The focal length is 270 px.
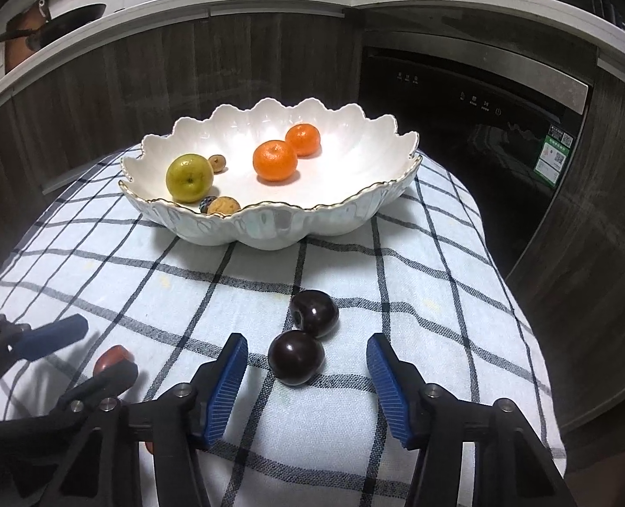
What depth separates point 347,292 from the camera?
0.175 metres

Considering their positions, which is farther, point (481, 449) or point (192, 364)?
point (192, 364)

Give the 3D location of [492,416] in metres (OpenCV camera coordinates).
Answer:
(0.057, 0.050, 0.058)

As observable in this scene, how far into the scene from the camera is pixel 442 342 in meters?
0.142

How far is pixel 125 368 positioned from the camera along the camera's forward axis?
10.7 centimetres

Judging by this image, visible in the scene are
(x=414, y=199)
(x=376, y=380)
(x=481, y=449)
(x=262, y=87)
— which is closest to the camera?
(x=481, y=449)

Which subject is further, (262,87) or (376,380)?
(262,87)

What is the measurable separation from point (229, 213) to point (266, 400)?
0.462 feet

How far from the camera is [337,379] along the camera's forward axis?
130mm

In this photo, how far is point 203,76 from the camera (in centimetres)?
52.0

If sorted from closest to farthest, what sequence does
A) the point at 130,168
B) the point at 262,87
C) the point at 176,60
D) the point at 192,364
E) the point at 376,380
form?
the point at 376,380 < the point at 192,364 < the point at 130,168 < the point at 176,60 < the point at 262,87

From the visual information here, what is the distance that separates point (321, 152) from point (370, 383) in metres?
0.275

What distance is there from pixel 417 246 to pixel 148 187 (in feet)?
0.805

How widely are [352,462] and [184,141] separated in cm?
34.9

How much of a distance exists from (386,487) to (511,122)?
0.480m

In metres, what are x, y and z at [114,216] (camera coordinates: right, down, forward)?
(-0.221, -0.045, 0.239)

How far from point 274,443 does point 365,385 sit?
0.182ft

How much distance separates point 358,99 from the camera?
67.8 cm

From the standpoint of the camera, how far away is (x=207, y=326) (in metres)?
0.153

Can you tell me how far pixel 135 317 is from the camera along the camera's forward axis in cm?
15.2

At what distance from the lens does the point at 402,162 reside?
0.709ft

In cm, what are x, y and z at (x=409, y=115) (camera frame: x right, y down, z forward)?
(22.1, -31.8, 52.7)

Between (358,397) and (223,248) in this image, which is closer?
(358,397)
